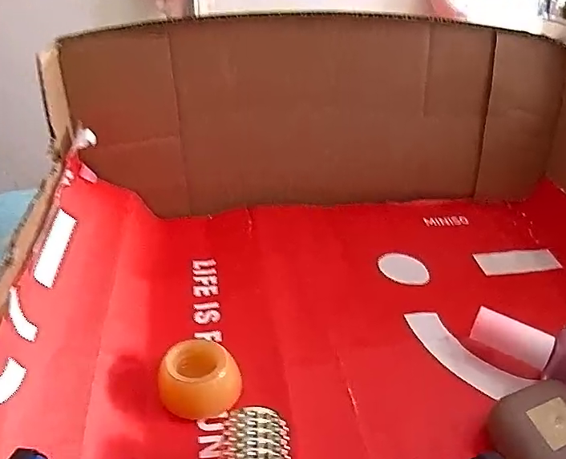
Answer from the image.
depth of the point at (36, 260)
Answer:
218 mm
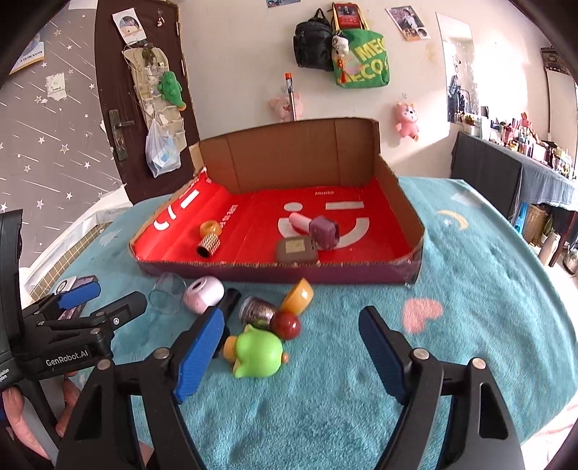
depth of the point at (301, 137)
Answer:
371 mm
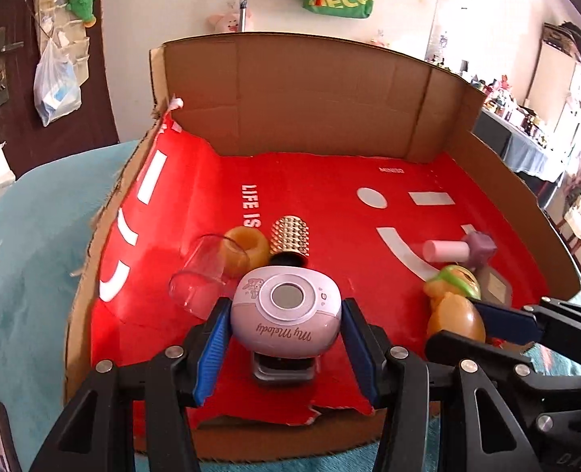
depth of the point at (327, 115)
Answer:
244 mm
